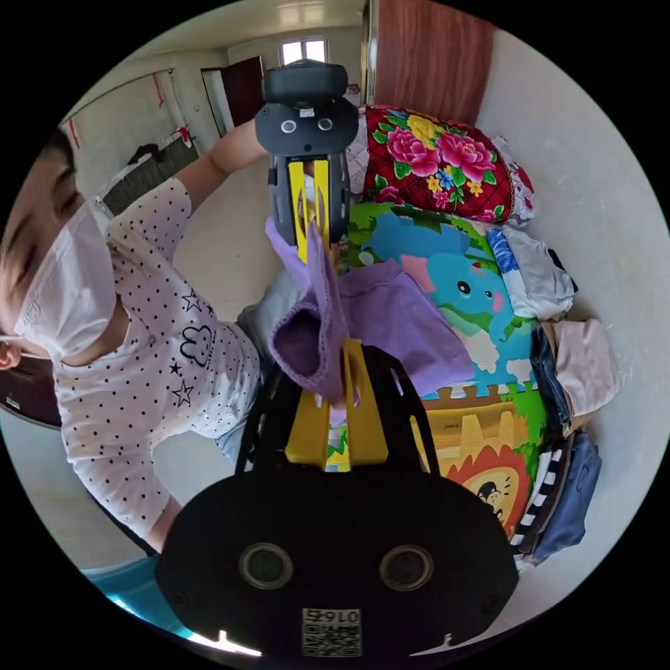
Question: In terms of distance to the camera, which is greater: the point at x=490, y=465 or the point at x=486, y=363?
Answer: The point at x=486, y=363

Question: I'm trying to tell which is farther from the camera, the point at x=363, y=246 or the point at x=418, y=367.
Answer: The point at x=363, y=246

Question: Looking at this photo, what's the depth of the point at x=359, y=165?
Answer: Approximately 23.7 in

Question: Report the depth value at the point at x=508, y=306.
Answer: Approximately 21.4 in

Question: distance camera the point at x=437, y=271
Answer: Approximately 23.2 in

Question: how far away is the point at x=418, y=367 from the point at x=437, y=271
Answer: Approximately 15.7 in

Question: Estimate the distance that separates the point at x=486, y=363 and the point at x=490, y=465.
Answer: Approximately 11.6 in

